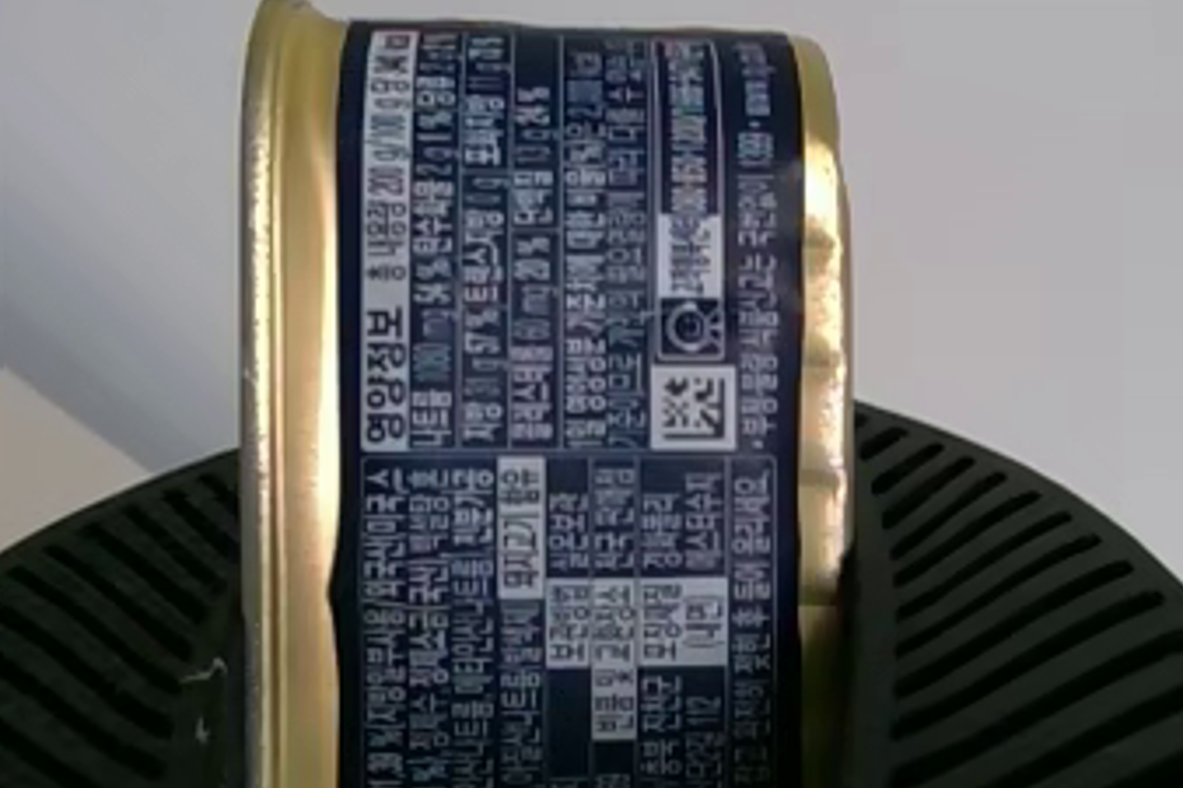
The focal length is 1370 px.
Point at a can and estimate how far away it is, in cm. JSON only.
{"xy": [547, 404], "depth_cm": 10.5}
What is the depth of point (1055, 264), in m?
0.610
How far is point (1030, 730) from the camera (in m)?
0.091
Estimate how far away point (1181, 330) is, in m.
0.633
